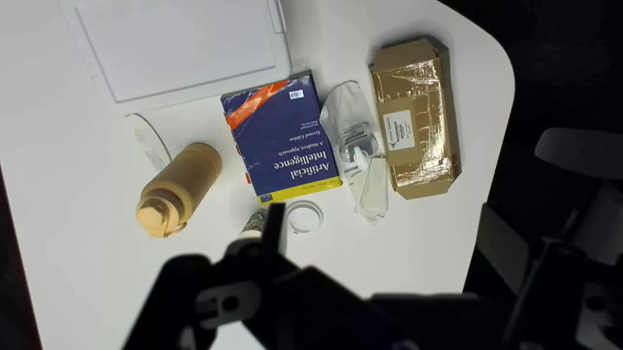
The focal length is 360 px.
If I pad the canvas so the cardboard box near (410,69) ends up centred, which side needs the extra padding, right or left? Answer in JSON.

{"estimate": "right"}

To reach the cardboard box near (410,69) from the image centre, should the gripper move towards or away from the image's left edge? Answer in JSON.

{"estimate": "away from"}

